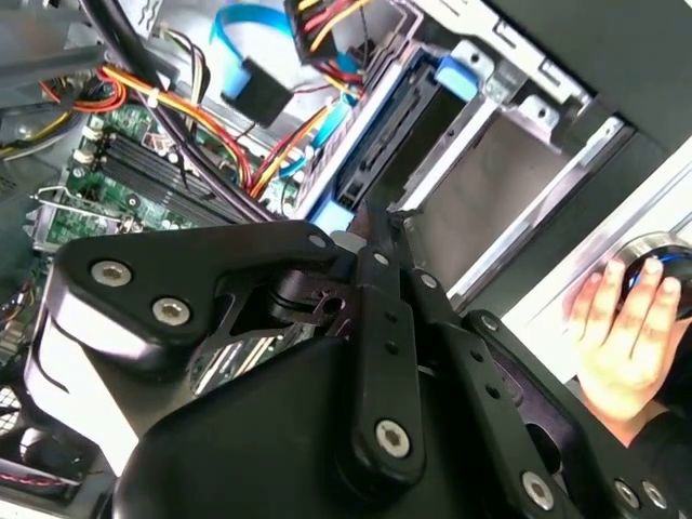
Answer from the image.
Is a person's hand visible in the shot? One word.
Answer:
Yes
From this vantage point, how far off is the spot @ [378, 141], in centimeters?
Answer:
Somewhere near 18.2 cm.
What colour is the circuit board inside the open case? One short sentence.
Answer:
The circuit board is green.
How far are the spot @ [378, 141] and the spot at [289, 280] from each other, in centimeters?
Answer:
The distance is about 9.7 cm.
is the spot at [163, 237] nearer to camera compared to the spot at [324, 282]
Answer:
Yes.
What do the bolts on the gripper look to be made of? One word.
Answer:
Metal
